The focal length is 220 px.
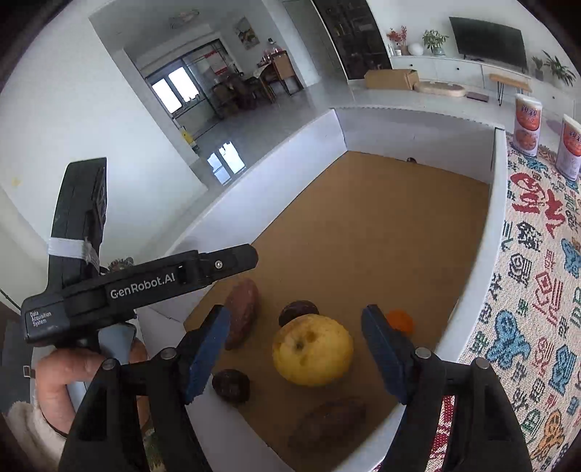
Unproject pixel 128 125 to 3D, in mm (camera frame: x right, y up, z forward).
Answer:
(-1215, 923, 1121)

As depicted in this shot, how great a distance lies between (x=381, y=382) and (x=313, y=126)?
361 millimetres

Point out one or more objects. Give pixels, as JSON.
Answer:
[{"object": "patterned cloth", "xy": [537, 291]}]

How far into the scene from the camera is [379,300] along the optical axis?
0.208 meters

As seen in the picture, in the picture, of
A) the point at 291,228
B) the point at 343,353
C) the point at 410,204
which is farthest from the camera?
the point at 291,228

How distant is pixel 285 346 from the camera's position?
14.8 cm

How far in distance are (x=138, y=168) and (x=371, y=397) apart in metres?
1.895

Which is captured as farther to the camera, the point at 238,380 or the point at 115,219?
the point at 115,219

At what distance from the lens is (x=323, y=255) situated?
27.0cm

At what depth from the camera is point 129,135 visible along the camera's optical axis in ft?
3.817

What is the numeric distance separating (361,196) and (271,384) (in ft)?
0.877

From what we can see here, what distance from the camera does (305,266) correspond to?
271 millimetres

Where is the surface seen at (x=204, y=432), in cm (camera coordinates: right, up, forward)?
(-7.2, -14.8, 12.6)

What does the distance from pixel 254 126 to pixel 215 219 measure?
297.1 cm

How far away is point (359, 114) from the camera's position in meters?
0.326

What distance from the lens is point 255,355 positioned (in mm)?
222

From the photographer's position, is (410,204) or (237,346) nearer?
(237,346)

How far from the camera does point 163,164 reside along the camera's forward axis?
4.834 ft
